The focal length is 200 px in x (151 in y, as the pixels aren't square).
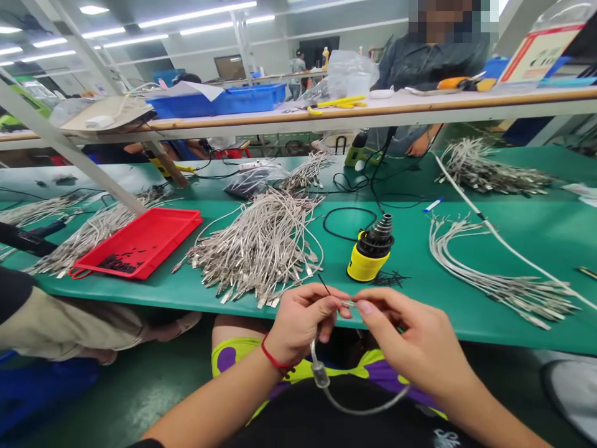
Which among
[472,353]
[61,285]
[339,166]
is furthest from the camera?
[339,166]

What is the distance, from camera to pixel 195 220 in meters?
0.75

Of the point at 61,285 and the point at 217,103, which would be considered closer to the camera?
the point at 217,103

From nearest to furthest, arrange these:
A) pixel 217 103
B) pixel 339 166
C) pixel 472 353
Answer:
pixel 217 103 < pixel 472 353 < pixel 339 166

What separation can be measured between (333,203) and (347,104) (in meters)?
0.46

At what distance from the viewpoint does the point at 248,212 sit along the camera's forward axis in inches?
26.33

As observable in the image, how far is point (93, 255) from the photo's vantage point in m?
0.63

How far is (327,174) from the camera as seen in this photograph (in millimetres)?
1074

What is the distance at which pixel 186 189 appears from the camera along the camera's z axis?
1.04m

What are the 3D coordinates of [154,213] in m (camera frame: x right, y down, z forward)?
(-0.603, -0.057, 0.778)

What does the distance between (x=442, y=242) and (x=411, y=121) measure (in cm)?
47.1

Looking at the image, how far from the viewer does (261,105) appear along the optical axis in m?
0.51

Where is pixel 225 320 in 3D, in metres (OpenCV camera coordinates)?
(-0.228, 0.395, 0.589)

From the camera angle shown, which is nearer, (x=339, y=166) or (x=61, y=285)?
(x=61, y=285)

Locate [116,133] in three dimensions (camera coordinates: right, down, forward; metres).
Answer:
(-0.475, -0.314, 0.479)

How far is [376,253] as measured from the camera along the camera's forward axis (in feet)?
1.39

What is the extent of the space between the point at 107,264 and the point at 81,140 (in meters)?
0.52

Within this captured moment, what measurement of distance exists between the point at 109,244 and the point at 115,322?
449 mm

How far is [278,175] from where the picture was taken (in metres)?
0.99

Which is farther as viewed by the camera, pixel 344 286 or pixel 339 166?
pixel 339 166

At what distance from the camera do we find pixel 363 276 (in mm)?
503

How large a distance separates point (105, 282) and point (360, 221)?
91.2cm

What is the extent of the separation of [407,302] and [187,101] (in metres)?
0.71
